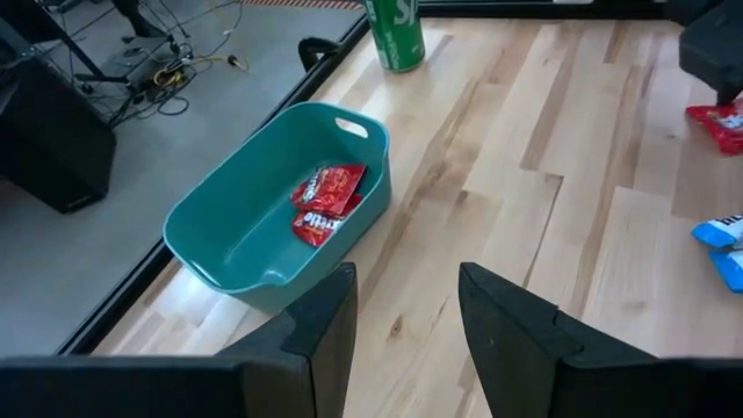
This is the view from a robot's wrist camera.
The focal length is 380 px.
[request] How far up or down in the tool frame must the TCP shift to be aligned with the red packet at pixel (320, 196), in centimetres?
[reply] Down by 6.3 centimetres
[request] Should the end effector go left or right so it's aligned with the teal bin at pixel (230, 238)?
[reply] Left
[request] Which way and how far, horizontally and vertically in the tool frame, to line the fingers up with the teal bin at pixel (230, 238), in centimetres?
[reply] Left by 16.6 centimetres, down by 10.9 centimetres
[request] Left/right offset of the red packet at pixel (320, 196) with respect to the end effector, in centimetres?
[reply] Left by 6.7 centimetres
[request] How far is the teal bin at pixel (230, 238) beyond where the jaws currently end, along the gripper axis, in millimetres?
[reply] 273 millimetres
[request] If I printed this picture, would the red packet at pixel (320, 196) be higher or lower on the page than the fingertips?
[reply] Higher
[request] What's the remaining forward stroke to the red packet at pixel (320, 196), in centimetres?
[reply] 27.7 centimetres
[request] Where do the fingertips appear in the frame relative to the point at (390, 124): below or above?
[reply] Below
